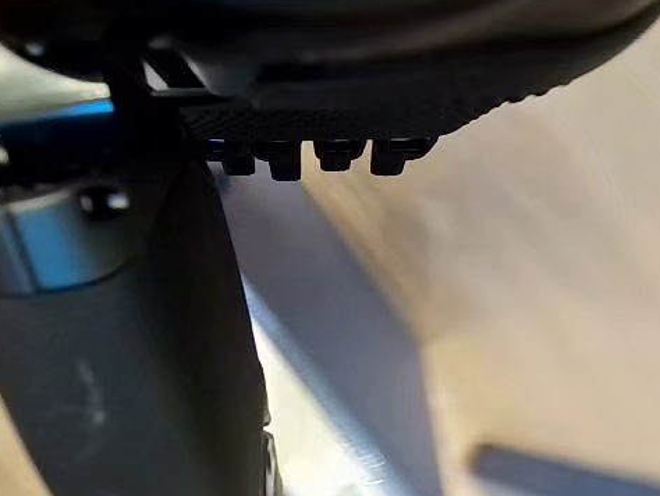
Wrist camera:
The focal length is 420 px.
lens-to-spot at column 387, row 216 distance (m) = 0.255
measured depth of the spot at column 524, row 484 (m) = 0.279
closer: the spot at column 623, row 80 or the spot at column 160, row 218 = spot at column 160, row 218
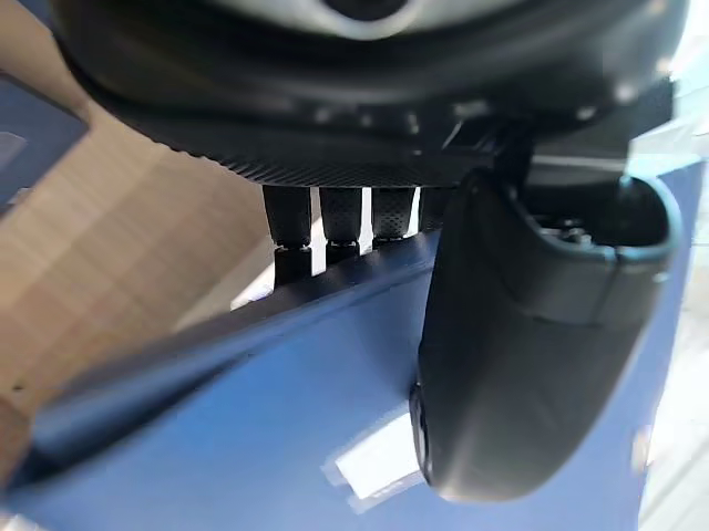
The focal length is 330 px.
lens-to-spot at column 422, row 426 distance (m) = 0.079
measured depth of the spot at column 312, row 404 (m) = 0.104
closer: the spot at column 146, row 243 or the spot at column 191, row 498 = spot at column 191, row 498
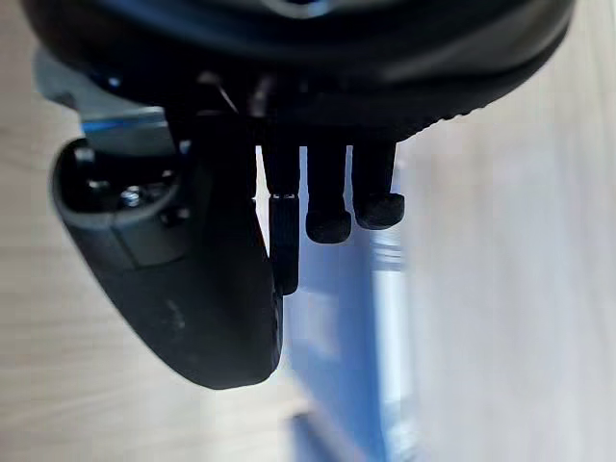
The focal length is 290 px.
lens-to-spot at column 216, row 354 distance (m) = 0.074
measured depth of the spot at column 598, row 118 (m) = 0.106
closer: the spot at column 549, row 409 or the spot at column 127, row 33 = spot at column 127, row 33
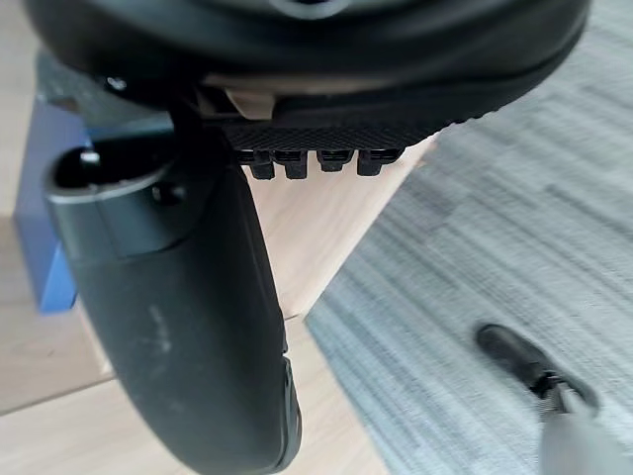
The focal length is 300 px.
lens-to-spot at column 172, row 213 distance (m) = 0.050
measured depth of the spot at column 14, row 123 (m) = 0.424
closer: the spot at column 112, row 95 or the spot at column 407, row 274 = spot at column 112, row 95
